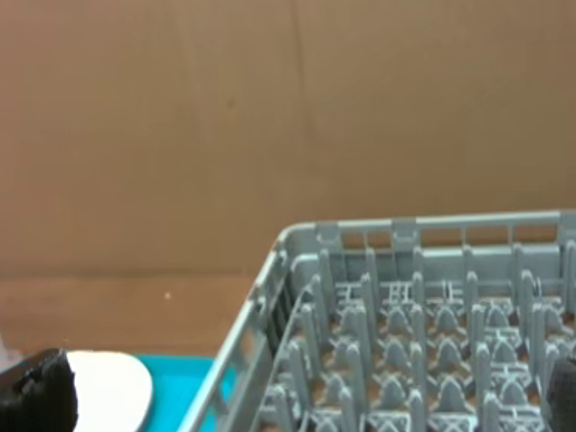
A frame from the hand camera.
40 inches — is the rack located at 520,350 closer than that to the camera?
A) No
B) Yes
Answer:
B
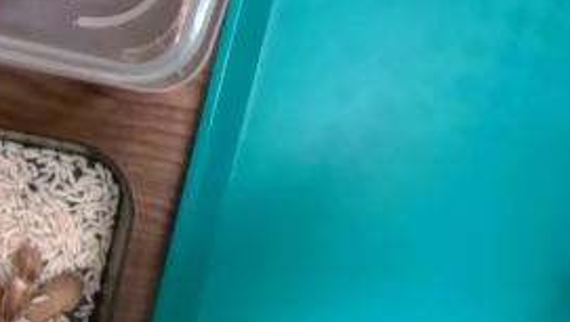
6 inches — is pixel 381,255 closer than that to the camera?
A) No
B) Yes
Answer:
A
